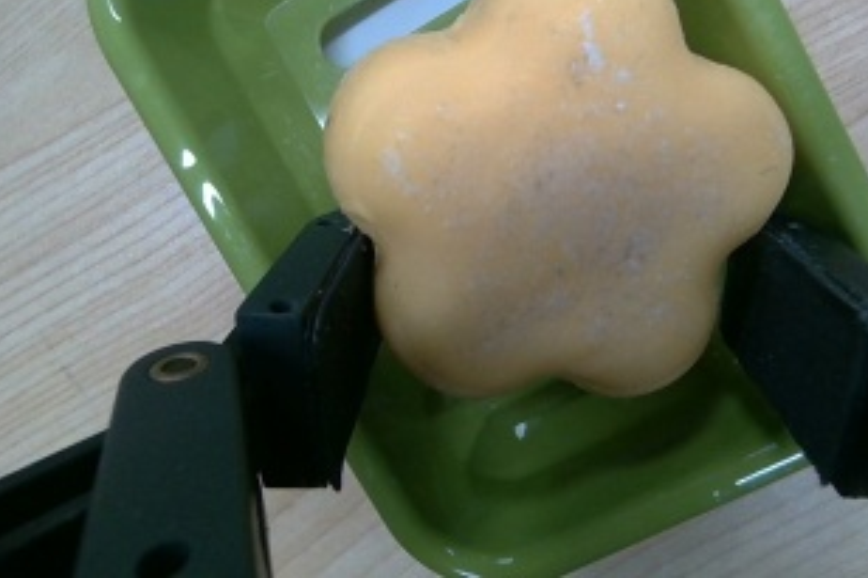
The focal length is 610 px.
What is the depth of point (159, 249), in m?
0.135
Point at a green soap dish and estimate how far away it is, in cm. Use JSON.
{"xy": [519, 483], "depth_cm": 11.5}
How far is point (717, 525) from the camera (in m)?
0.131
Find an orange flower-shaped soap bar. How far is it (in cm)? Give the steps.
Location: (562, 159)
Endpoints: (378, 313), (737, 74)
Size in the image = sqrt((737 - 378)**2 + (313 - 74)**2) = 431 px
True size ~ 5.5 cm
Distance = focal length * true size / size in the image = 610 * 5.5 / 431 = 7.8 cm
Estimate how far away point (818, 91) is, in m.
0.083
